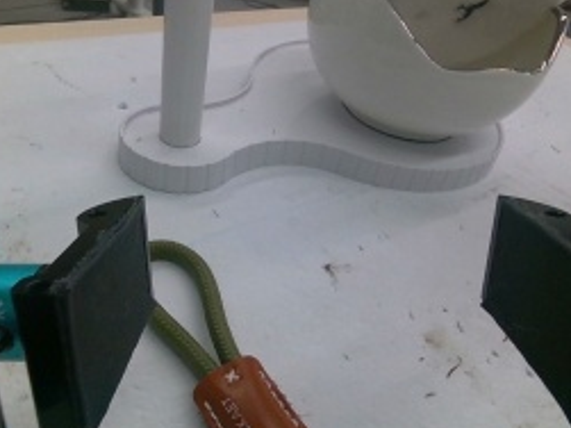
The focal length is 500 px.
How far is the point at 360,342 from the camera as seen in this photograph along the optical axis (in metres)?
0.19

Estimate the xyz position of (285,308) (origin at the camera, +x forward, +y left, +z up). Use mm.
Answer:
(196, 0, -38)

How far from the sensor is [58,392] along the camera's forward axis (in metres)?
0.07

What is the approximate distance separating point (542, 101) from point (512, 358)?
0.29 meters

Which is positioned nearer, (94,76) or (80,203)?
(80,203)

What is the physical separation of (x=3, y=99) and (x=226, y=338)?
0.20m

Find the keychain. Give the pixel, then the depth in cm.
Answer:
[233, 388], 15.1 cm

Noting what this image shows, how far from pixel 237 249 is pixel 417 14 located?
154 millimetres

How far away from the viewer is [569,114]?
0.41m

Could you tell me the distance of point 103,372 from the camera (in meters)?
0.08

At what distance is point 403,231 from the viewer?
0.815 ft

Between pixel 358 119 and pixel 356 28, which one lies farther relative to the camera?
pixel 358 119

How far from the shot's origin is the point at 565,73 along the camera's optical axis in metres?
0.49

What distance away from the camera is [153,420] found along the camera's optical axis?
0.15 metres

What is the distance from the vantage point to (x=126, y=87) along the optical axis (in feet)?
0.99

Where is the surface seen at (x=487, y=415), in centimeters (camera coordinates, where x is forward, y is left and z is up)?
(17.7, -7.3, -7.3)

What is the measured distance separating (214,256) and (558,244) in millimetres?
148

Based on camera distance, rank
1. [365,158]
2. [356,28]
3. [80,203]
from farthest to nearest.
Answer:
[365,158], [356,28], [80,203]
